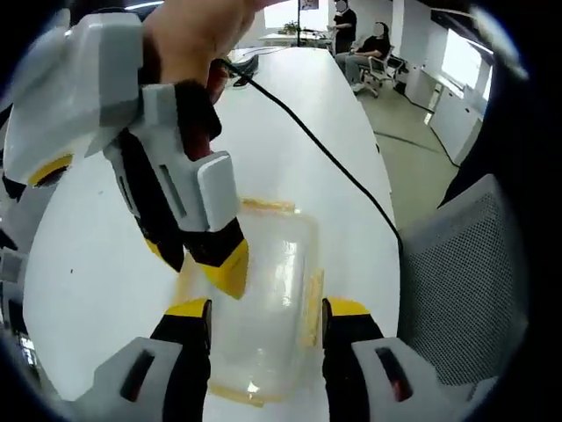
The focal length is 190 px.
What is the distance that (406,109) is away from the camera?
6.634 ft

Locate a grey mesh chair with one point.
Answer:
[465,289]

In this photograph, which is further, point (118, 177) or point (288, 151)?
point (288, 151)

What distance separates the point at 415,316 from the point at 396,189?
4.575 feet

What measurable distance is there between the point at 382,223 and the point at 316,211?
0.332 feet

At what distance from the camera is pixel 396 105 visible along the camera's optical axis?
6.801 feet

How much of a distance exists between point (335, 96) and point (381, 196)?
0.38 meters

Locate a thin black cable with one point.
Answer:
(325, 149)

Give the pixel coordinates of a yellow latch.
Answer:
[312, 303]

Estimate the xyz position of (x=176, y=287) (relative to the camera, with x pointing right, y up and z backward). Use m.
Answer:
(-0.130, -0.096, -0.205)

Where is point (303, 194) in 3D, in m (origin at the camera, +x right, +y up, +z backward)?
(0.041, 0.027, -0.271)

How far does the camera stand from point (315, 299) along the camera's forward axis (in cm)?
19.4

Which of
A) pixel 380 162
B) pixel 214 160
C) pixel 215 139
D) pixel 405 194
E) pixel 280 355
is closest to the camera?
pixel 214 160

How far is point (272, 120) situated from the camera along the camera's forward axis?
38.3 centimetres

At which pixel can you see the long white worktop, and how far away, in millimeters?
[289,149], 327 millimeters

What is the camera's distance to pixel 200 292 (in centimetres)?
20.2

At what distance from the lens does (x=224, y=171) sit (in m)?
0.08

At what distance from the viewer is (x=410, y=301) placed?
0.615 ft

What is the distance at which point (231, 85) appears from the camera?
0.54 metres

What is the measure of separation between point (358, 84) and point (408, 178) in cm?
163.5

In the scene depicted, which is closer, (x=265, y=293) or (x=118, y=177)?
(x=118, y=177)
